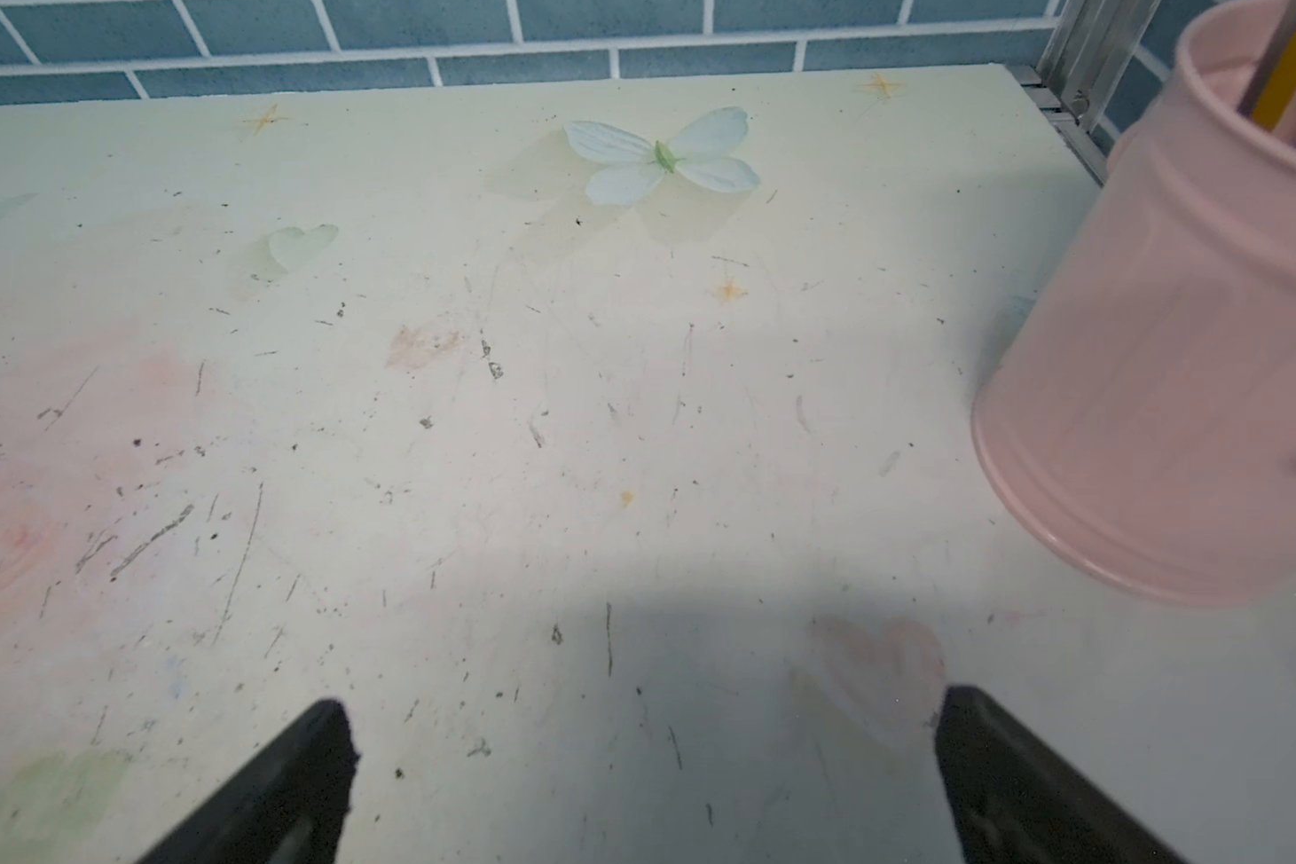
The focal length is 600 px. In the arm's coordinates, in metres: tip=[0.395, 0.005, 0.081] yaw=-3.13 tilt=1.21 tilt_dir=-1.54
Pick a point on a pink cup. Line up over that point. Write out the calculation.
Pink cup: pixel (1228, 395)
Spot straight below the gripper: (649, 808)
Offset right in the picture ≈ 0.126 m
Offset up in the picture ≈ 0.058 m
Picture right, in the arm's axes = (cos(yaw), sin(yaw)) = (cos(-3.13), sin(-3.13)) = (-1.000, -0.012)
Picture up, in the arm's axes = (-sin(yaw), cos(yaw)) = (0.012, -1.000)
Move = offset right * picture right + offset up * picture up = 0.126 * (-1.000, -0.012) + 0.058 * (0.012, -1.000) = (-0.125, -0.060) m
New position = tip + move = (0.395, 0.005) + (-0.125, -0.060) = (0.270, -0.055) m
Distance to move = sqrt((-0.125)^2 + (-0.060)^2) = 0.139 m
Lined up before the move (within 0.02 m)? 0.139 >= 0.02, so no
